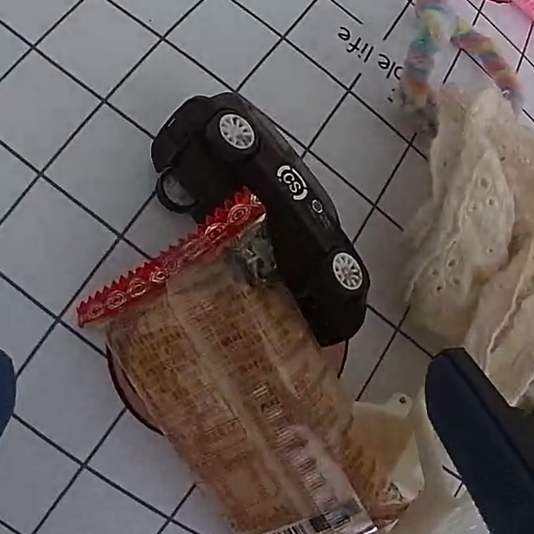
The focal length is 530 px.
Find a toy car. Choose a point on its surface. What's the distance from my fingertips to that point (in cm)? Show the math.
Where the fingertips would meet: at (215, 344), depth ≈ 13.1 cm
Toy car: at (216, 147), depth ≈ 12.7 cm
Ahead = object depth - fingertip depth = 12.7 - 13.1 = -0.4 cm
Right of the fingertips ≈ 0.0 cm
Down from the fingertips ≈ -4.9 cm
Total distance = √(ahead² + right² + down²) = √((-0.4)² + 0.0² + (-4.9)²) = 4.9 cm
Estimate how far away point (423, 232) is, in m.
0.137
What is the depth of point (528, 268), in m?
0.128
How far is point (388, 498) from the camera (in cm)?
11.7
